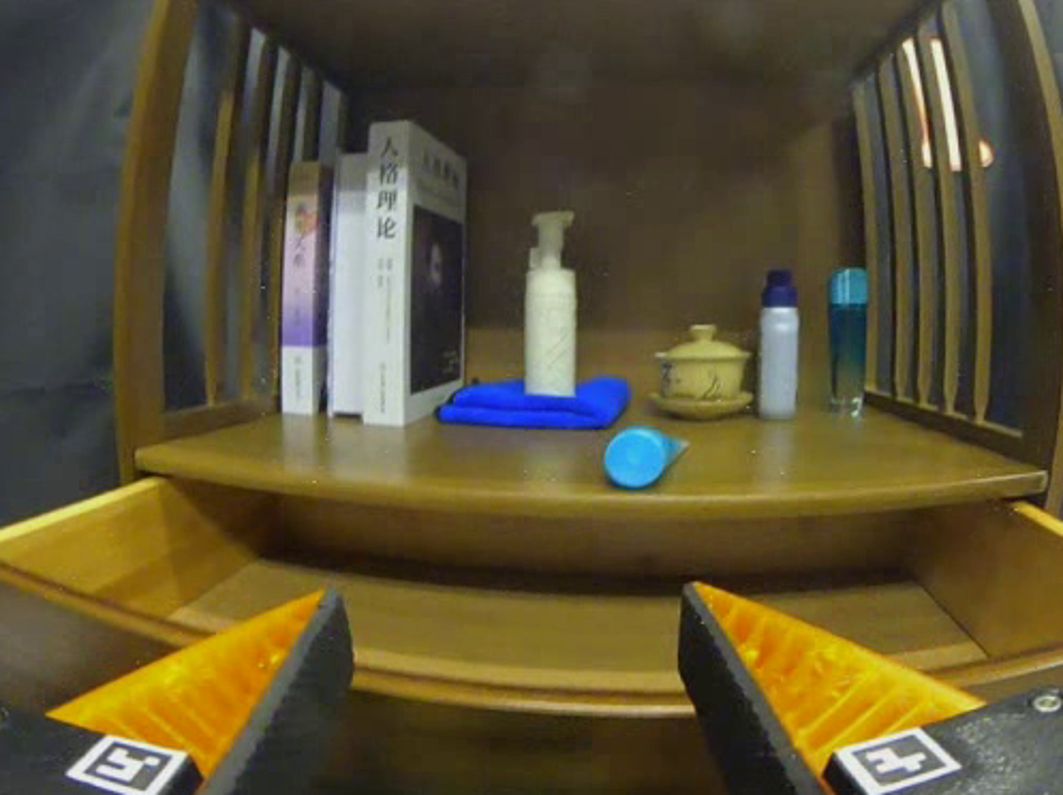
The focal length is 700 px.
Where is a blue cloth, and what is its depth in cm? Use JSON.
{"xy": [495, 400], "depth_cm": 53.9}
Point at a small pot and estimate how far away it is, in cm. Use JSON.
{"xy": [704, 364], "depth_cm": 53.4}
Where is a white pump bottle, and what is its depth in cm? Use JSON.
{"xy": [550, 283], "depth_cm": 58.2}
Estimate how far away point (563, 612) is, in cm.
39.9
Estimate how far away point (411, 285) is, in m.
0.545
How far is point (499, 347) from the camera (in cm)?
69.1
